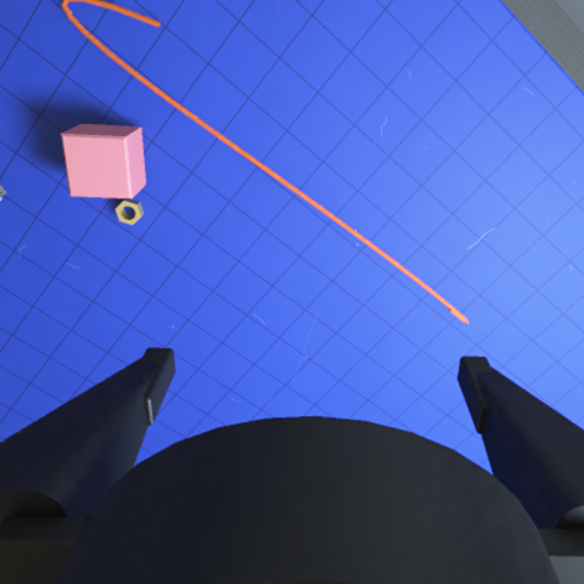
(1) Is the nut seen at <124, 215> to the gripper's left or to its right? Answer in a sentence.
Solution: Horizontally, the nut seen at <124, 215> is offset from the gripper to the left.
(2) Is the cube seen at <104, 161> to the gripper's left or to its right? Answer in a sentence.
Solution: Horizontally, the cube seen at <104, 161> is offset from the gripper to the left.
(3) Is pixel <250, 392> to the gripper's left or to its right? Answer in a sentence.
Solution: Horizontally, pixel <250, 392> is offset from the gripper to the left.
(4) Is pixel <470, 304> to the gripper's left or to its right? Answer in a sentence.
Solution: Horizontally, pixel <470, 304> is offset from the gripper to the right.
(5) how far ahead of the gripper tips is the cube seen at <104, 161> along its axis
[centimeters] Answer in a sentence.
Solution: The forward distance from the fingertips along the gripper's pointing direction to the cube seen at <104, 161> is 21.5 cm.
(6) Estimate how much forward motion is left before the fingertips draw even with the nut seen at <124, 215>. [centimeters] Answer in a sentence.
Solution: The fingertips would come level with the nut seen at <124, 215> after a forward move of 25.0 cm.
